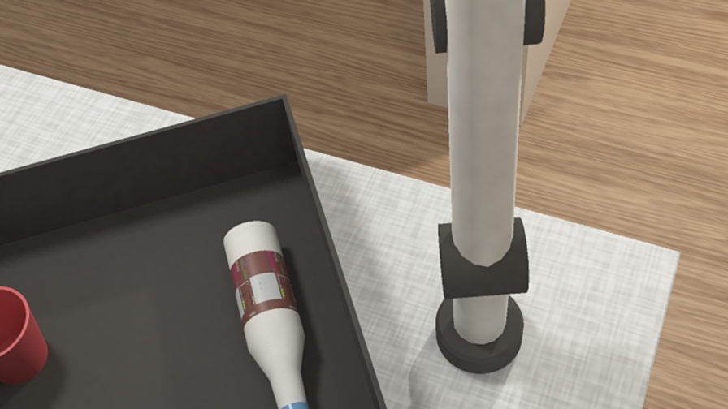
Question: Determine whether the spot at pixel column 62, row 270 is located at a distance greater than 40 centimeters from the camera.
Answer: Yes

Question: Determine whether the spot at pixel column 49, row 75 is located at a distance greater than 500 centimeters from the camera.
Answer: No

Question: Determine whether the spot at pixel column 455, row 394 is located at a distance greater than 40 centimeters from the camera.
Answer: Yes

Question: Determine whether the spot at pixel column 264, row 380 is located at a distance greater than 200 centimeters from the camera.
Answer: No

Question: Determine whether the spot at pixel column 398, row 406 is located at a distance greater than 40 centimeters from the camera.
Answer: Yes

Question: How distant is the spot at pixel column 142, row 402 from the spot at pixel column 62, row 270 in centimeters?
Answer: 20.6 centimeters

